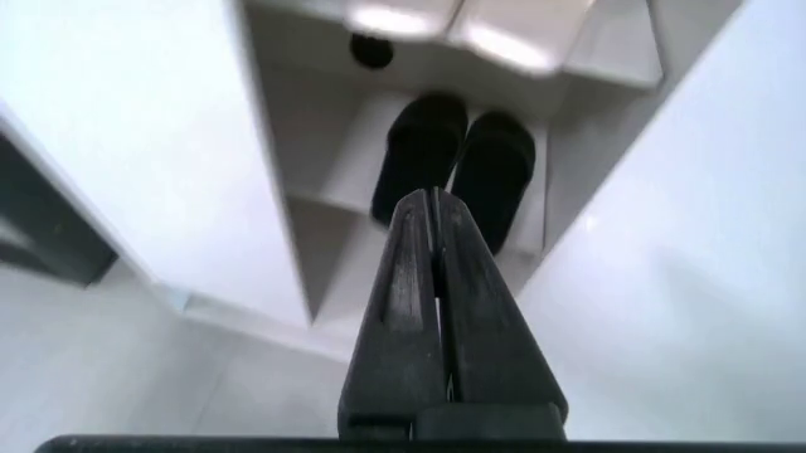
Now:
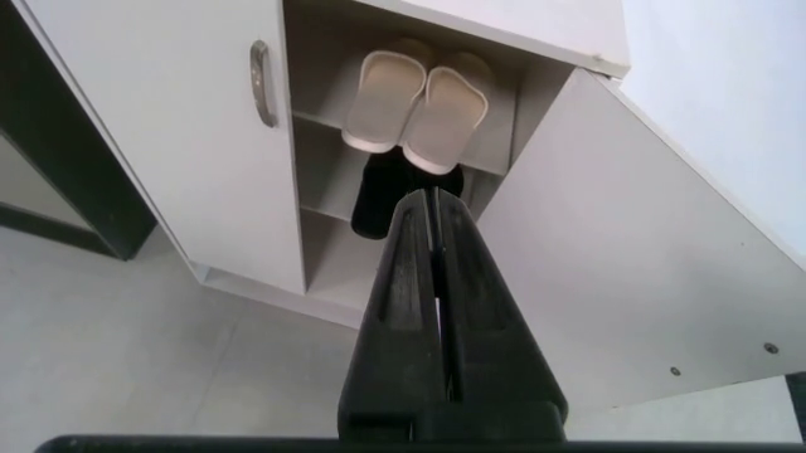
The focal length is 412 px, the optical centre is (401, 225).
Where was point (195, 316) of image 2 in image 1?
[171, 356]
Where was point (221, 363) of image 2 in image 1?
[200, 418]
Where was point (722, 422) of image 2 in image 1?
out of view
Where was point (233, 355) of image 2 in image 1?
[217, 408]
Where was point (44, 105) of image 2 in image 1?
out of view
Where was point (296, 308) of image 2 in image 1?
[299, 345]
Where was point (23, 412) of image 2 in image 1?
out of view
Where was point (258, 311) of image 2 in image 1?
[251, 349]
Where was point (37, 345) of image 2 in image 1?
out of view
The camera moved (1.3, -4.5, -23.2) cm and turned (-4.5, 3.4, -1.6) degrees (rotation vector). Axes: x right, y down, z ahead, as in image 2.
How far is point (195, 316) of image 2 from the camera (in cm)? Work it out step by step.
Same point in image 1: (171, 356)
Lens distortion: small
Corrected for the turn = (171, 356) rotated by (4.5, -3.4, 1.6) degrees = (140, 318)
Parallax in x = 140 - 195 = -55 px
Pixels from centre = 140 - 401 = -261 px
Depth = (focal length * move right - pixels from centre * move ahead) / parallax = (412 * 1.3 - (-261) * (-23.2)) / (-55) = (535.6 - 6055.2) / (-55) = -5519.6 / (-55) = 100.4 cm
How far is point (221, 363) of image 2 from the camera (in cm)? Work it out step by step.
Same point in image 1: (200, 418)
Lens distortion: small
Corrected for the turn = (200, 418) rotated by (4.5, -3.4, 1.6) degrees = (171, 379)
Parallax in x = 171 - 221 = -50 px
Pixels from centre = 171 - 401 = -230 px
Depth = (focal length * move right - pixels from centre * move ahead) / parallax = (412 * 1.3 - (-230) * (-23.2)) / (-50) = (535.6 - 5336) / (-50) = -4800.4 / (-50) = 96.0 cm
